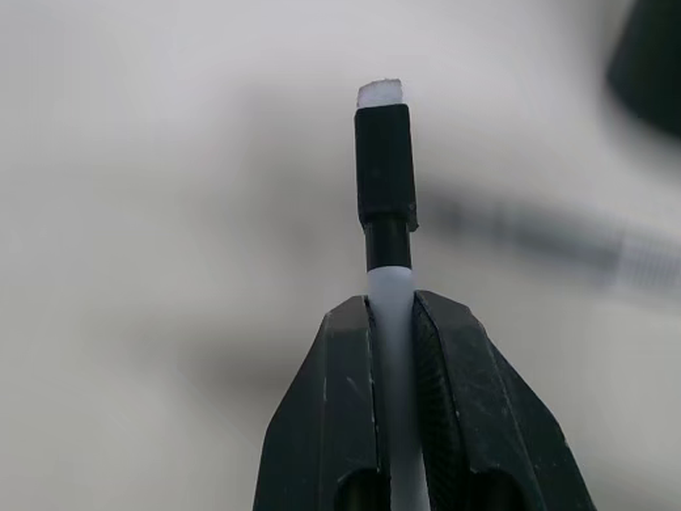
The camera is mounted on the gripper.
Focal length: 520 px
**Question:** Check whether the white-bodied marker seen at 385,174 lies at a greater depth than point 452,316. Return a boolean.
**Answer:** True

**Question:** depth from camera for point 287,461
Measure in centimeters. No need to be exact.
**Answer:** 6

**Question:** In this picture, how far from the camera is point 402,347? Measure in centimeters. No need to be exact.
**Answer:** 9

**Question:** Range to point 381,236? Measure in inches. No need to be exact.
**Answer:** 4

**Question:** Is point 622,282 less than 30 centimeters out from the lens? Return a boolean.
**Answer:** True

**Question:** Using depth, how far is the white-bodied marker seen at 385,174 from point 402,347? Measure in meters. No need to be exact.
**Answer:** 0.03

